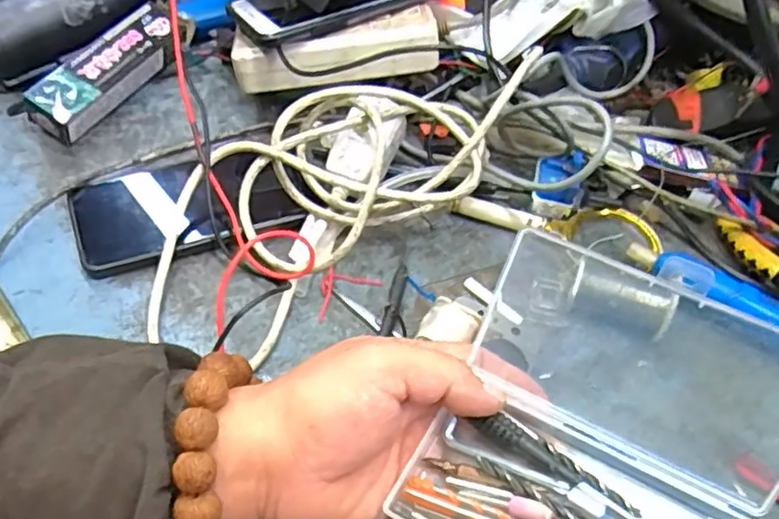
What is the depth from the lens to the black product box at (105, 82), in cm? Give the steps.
Opposite edges: (36, 125), (170, 21)
True span across the line of sight ≈ 12.9 cm
Span in pixels = √((170 - 36)² + (125 - 21)²) = 170 px
Focal length ≈ 650 px
Distance from the camera = focal length × true span / span in pixels = 650 × 12.9 / 170 = 49.3 cm
